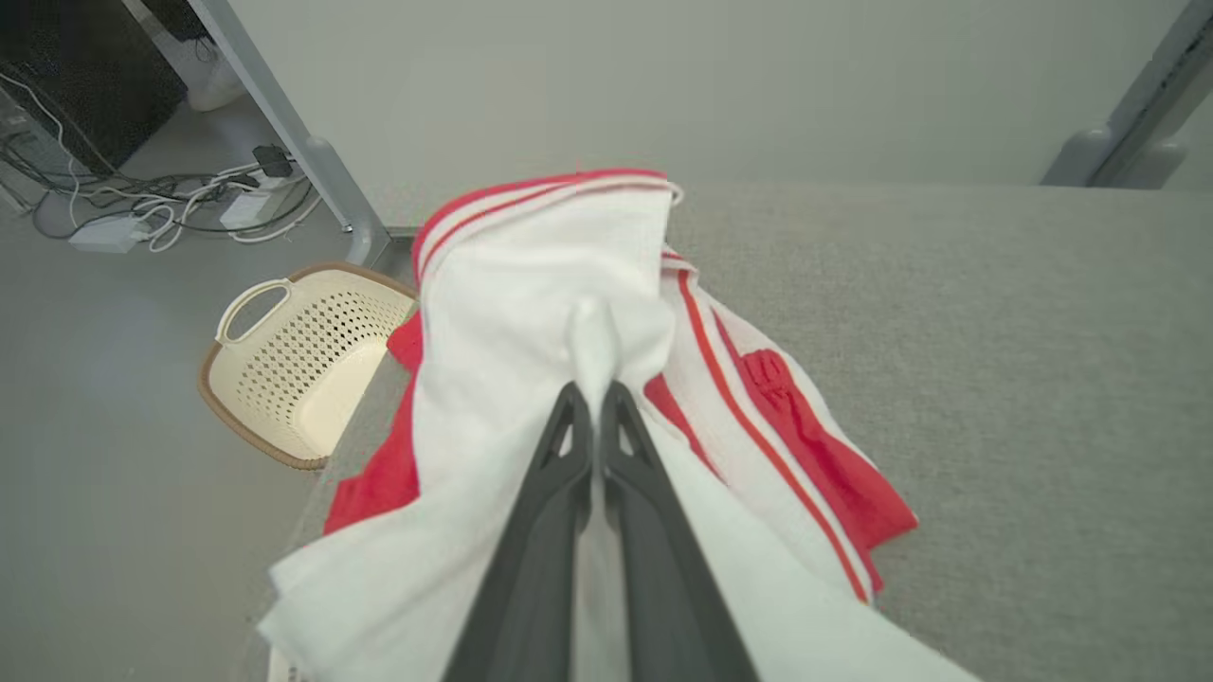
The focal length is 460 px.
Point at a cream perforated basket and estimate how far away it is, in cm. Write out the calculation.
Location: (303, 361)
Opposite edges: (245, 439), (347, 265)
Size in pixels = √((347 − 245)² + (439 − 265)²) = 202 px
Actual size ≈ 26.3 cm
Depth = focal length × actual size / size in pixels = 460 × 26.3 / 202 = 59.9 cm
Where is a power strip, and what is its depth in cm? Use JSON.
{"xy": [115, 228], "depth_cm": 111.9}
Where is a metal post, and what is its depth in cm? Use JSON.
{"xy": [303, 142], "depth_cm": 68.0}
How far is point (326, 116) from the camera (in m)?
0.639
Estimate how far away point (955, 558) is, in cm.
14.6
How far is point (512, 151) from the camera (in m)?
0.627
